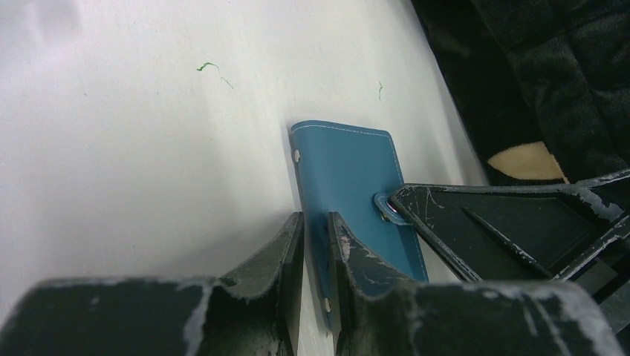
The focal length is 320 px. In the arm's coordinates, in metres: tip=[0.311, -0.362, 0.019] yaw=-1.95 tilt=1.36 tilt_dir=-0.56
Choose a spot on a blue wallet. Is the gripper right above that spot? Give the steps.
Blue wallet: pixel (348, 167)
Where the gripper would land: (310, 220)
Offset right in the picture ≈ 0.022 m
Offset up in the picture ≈ 0.032 m
Picture right, in the arm's axes = (cos(yaw), sin(yaw)) = (cos(-1.95), sin(-1.95)) = (-0.370, -0.929)
Picture up, in the arm's axes = (-sin(yaw), cos(yaw)) = (0.929, -0.370)
Move = offset right · picture right + offset up · picture up = 0.022 · (-0.370, -0.929) + 0.032 · (0.929, -0.370) = (0.022, -0.032) m
Target = tip + move = (0.311, -0.362) + (0.022, -0.032) = (0.333, -0.394) m
Distance to move = √(0.022² + (-0.032)²) = 0.039 m
Lined up (within 0.02 m)? 0.039 ≥ 0.02, so no
